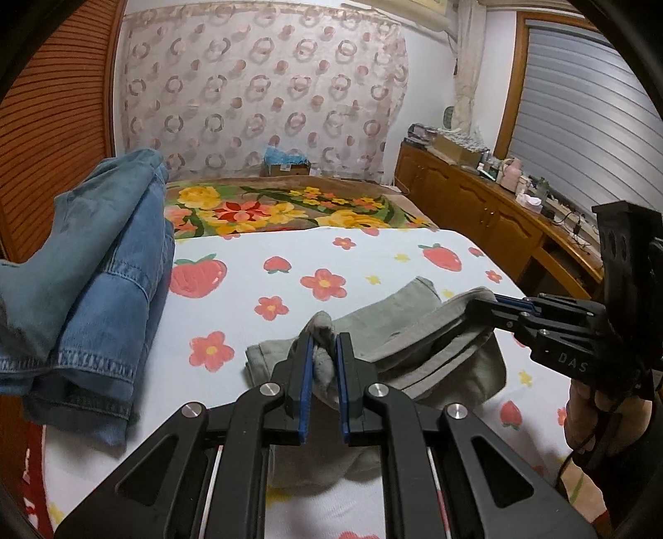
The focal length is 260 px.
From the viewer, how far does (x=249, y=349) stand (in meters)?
0.202

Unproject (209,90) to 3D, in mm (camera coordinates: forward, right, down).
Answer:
(1321, -825, -1338)

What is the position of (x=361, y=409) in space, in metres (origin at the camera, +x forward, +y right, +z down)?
(0.072, 0.011, 0.041)

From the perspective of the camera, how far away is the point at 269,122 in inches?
64.18

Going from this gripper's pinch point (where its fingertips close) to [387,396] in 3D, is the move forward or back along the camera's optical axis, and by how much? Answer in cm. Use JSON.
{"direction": "back", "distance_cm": 5.8}

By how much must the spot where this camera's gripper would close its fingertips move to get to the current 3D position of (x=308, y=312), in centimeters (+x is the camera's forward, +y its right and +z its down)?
(13.3, -1.8, 0.0)

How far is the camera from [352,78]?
1516 millimetres

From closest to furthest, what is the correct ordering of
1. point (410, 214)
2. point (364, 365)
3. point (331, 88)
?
point (364, 365), point (410, 214), point (331, 88)

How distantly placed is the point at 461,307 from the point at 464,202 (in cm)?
159.8

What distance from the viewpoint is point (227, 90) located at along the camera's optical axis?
1368mm

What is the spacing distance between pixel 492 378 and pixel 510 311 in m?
0.071

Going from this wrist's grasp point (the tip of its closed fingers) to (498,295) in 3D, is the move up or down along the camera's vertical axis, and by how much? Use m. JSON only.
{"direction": "up", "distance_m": 0.021}

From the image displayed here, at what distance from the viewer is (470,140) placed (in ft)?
5.027

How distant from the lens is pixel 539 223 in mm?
943

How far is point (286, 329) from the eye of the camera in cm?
24.3

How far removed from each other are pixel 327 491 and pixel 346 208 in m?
1.132

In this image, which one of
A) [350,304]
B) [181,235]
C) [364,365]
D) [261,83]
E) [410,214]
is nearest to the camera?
[364,365]

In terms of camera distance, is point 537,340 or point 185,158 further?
point 185,158

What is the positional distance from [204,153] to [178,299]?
6.042 ft

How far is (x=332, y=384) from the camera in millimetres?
111

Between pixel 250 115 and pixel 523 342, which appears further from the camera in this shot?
pixel 250 115

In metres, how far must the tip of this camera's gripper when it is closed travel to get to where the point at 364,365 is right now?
0.040

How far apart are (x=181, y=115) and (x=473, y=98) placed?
7.479 ft

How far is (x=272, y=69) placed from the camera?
135.3cm

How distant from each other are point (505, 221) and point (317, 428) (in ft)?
4.914

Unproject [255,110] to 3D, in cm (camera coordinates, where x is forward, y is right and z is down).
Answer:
(153.1, -51.1, -122.6)

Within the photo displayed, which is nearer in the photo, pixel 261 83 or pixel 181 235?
pixel 181 235
